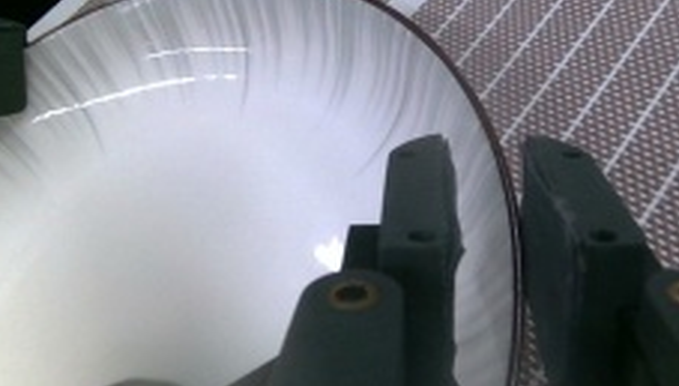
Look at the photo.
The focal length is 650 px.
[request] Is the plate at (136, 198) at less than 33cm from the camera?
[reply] Yes
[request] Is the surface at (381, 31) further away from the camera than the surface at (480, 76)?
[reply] No
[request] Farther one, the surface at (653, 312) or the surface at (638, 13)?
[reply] surface at (638, 13)
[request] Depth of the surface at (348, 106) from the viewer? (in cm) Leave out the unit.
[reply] 15.7
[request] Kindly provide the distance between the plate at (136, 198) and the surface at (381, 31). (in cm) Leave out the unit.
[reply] 8.8
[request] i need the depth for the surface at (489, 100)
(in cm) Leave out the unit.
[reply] 16.2
